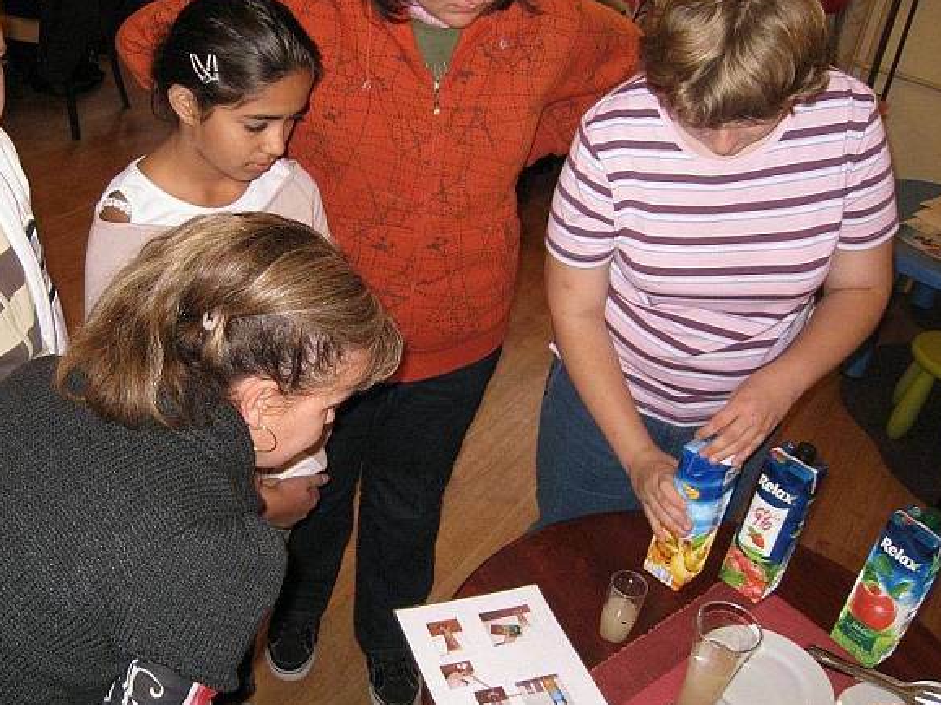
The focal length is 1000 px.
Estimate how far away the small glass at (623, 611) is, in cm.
137.6
